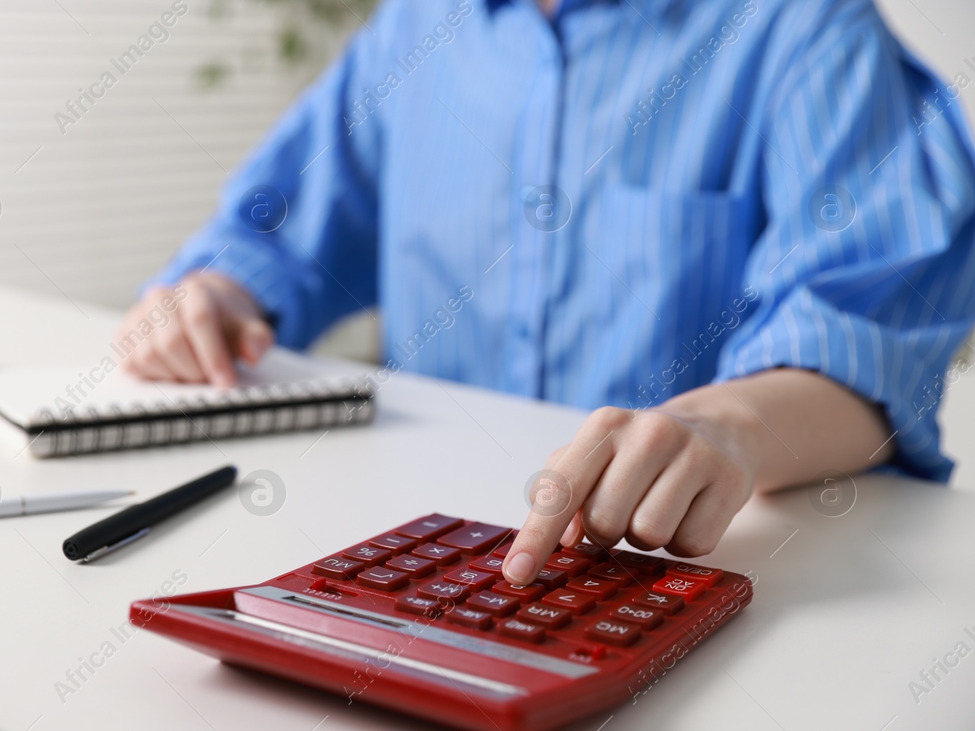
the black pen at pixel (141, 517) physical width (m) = 0.01
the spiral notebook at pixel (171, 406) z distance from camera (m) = 0.72
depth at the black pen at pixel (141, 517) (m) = 0.59
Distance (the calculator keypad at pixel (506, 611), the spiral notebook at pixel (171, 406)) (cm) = 28
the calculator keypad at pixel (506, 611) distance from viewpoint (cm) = 48
